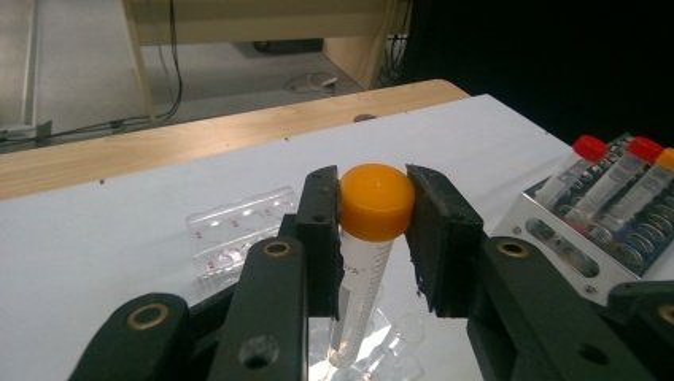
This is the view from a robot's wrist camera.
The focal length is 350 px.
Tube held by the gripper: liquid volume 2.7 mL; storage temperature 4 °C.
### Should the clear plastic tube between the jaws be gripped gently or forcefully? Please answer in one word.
Gently

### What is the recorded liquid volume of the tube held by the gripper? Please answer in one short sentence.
The recorded liquid volume is 2.7 mL.

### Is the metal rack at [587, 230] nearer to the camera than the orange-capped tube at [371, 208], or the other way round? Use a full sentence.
Of the two, the orange-capped tube at [371, 208] and the metal rack at [587, 230], the one nearest the camera is the orange-capped tube.

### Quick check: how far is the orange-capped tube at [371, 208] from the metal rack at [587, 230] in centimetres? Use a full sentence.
A straight line from the orange-capped tube at [371, 208] to the metal rack at [587, 230] would be 27.2cm long.

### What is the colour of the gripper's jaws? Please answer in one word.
Black

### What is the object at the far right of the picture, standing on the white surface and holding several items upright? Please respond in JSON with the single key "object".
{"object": "tube rack"}

